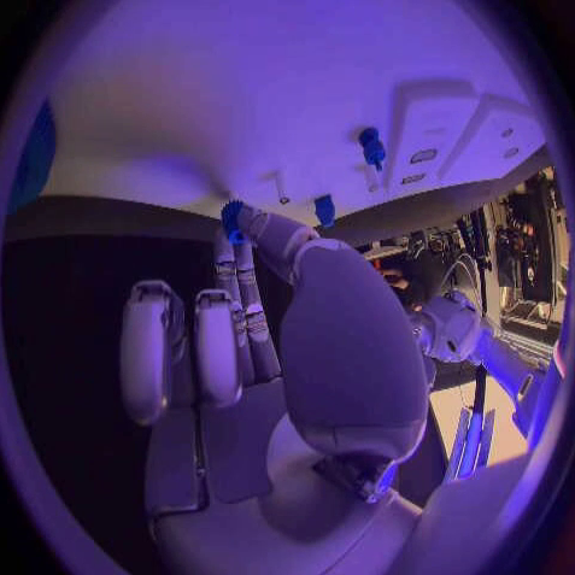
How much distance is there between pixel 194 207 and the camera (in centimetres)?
12.0

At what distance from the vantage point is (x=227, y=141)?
0.230ft

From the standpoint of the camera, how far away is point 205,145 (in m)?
0.07

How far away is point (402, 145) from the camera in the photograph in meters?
0.08

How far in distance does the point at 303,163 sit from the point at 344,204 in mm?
100

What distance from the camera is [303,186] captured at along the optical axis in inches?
5.22

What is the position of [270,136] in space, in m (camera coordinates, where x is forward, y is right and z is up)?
(0.075, -0.009, 0.067)

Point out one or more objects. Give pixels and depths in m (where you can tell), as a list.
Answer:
- blue peg (373, 148): 0.079 m
- board (239, 83)

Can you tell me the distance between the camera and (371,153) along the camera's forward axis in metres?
0.08

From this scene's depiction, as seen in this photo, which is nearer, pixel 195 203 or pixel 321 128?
pixel 321 128

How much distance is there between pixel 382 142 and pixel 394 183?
0.197 ft

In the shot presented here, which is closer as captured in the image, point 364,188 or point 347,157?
point 347,157

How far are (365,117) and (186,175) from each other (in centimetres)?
11.1

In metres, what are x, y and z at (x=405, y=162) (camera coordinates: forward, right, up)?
(0.096, 0.095, 0.079)

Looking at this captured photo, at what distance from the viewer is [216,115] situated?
53 millimetres

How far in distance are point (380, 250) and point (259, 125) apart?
1603 millimetres

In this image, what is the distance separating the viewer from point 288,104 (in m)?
0.06

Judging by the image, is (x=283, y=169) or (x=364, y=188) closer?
(x=283, y=169)
